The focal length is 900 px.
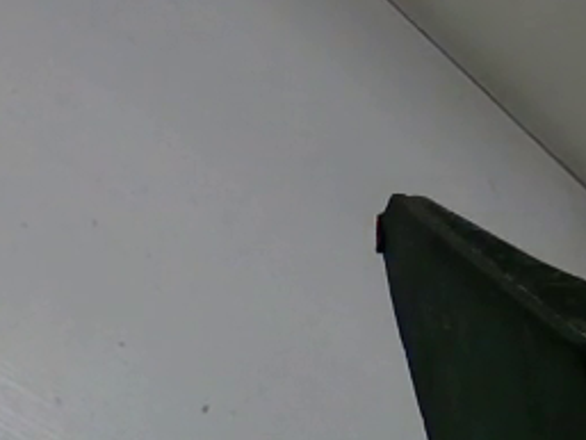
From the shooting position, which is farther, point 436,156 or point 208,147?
point 436,156

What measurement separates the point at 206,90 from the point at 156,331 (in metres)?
0.19

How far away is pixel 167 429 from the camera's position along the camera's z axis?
528 mm

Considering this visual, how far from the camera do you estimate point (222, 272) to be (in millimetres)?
600

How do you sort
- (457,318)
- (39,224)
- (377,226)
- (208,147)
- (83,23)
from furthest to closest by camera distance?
1. (377,226)
2. (208,147)
3. (83,23)
4. (39,224)
5. (457,318)

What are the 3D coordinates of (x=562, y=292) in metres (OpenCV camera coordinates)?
(0.029, 0.008, 0.105)

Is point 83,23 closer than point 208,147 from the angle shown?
Yes

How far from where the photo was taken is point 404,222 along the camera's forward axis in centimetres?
14.7

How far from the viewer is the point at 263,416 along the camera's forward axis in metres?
0.59

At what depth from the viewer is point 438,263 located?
0.429ft

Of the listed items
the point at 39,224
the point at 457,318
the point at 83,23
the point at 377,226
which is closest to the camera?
the point at 457,318

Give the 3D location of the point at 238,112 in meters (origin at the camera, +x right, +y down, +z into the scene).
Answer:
(-0.041, -0.080, 0.664)

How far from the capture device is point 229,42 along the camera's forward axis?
67.9 cm

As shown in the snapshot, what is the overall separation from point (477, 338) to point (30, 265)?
16.03 inches

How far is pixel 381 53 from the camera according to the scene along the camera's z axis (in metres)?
0.84

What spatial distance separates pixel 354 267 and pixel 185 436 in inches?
8.76

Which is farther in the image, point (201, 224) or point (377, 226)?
point (377, 226)

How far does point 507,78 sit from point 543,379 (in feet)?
3.12

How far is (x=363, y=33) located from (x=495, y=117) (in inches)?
8.38

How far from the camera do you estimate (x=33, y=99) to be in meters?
0.52

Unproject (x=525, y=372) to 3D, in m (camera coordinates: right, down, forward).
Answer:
(0.024, 0.016, 0.103)

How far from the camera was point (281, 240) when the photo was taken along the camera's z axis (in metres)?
0.66

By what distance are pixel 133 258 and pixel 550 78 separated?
61.7cm
